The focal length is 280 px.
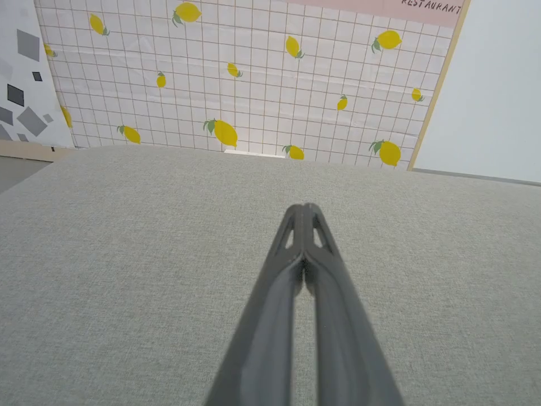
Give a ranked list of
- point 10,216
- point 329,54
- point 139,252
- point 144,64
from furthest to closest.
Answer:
1. point 144,64
2. point 329,54
3. point 10,216
4. point 139,252

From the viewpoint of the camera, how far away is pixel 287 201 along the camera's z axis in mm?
363

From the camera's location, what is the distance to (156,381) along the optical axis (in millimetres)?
191

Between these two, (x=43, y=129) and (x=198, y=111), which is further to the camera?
(x=43, y=129)

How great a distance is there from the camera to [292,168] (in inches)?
17.87

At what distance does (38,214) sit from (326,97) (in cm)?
79.5

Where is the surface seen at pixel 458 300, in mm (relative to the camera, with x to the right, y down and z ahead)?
(172, 90, 241)

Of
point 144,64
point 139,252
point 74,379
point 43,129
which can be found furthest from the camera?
point 43,129

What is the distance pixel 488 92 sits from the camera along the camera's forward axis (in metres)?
0.962

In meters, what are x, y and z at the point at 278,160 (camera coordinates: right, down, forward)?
(0.013, -0.073, 0.476)

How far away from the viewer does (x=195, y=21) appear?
80.5 centimetres

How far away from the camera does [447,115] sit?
40.46 inches

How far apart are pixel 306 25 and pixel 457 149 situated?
0.810 meters

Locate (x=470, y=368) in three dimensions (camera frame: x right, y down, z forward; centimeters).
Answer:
(15.1, 12.6, 19.6)

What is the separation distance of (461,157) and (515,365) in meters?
1.159

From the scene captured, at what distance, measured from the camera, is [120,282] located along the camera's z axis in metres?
0.253

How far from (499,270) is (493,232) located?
0.075 meters

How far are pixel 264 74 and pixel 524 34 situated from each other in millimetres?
926

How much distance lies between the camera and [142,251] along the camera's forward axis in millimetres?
284

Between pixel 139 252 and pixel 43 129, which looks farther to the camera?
pixel 43 129

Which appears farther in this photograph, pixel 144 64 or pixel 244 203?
pixel 144 64

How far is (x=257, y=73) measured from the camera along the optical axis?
86.6cm

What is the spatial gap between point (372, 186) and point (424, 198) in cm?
7.4
